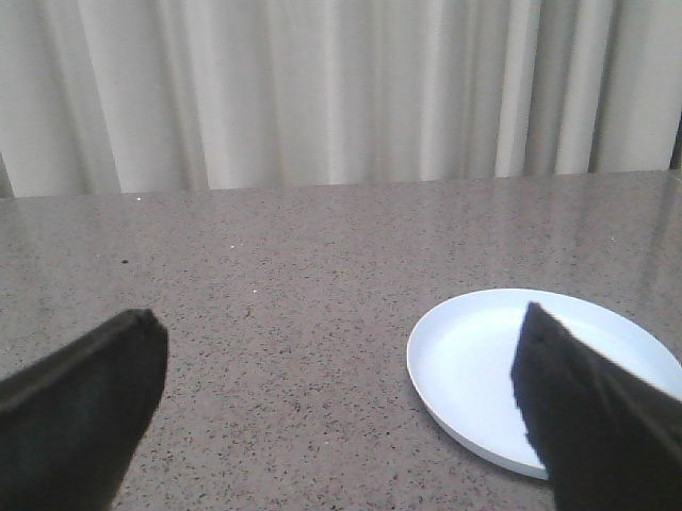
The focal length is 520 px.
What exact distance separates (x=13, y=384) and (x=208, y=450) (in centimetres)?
29.4

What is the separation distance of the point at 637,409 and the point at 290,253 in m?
0.509

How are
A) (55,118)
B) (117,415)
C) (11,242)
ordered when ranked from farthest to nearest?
(55,118), (11,242), (117,415)

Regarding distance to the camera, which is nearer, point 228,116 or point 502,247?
point 502,247

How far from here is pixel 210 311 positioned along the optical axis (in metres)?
0.478

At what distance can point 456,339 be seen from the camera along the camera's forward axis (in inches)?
16.69

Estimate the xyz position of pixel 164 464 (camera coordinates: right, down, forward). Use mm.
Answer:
(-110, 145, 327)

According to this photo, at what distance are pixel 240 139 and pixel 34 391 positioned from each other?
2.224 feet

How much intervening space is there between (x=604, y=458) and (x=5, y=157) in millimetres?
836

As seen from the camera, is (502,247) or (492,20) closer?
(502,247)

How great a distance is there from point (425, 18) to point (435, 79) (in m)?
0.075

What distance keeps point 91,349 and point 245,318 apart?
0.392 meters

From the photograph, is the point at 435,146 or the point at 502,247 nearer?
the point at 502,247

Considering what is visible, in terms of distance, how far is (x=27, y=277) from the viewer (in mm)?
552

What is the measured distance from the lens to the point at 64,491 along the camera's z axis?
0.242 feet

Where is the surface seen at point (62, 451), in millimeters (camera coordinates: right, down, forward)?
(-39, 31, 73)

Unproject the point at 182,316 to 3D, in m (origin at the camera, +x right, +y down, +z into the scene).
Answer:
(-0.144, 0.077, 0.473)

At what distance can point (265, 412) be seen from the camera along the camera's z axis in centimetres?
36.3

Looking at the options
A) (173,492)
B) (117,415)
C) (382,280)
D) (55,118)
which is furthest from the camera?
(55,118)

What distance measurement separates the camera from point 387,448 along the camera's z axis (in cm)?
33.0

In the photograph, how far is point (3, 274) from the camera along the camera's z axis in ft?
1.842

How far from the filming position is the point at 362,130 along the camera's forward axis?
28.58 inches

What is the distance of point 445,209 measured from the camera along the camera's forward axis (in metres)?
0.658
